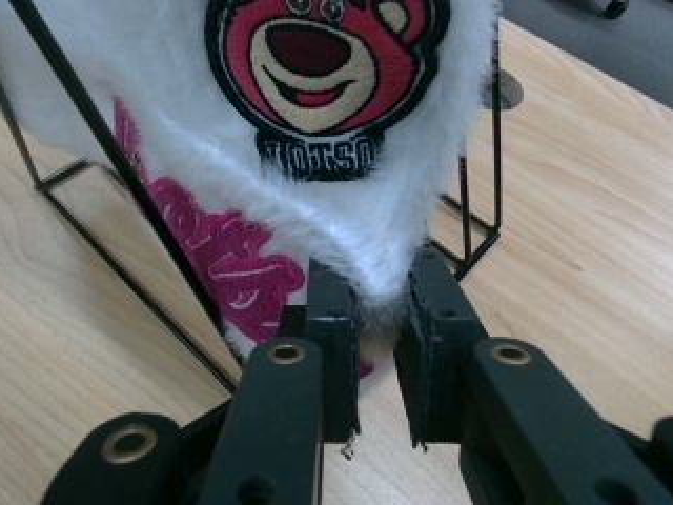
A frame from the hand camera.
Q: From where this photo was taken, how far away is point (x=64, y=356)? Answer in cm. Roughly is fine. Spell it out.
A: Twenty centimetres
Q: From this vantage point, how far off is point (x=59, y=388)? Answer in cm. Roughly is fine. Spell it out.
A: Nineteen centimetres
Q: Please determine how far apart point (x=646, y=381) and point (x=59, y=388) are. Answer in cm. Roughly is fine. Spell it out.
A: Twenty-seven centimetres
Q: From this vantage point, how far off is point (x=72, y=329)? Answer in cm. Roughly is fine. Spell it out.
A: Twenty centimetres
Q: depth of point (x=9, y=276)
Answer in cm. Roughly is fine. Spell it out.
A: Twenty-one centimetres
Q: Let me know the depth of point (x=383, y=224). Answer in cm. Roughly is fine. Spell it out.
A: Nine centimetres
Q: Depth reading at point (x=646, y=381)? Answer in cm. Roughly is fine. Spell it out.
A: Twenty-three centimetres
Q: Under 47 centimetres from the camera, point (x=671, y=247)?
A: Yes
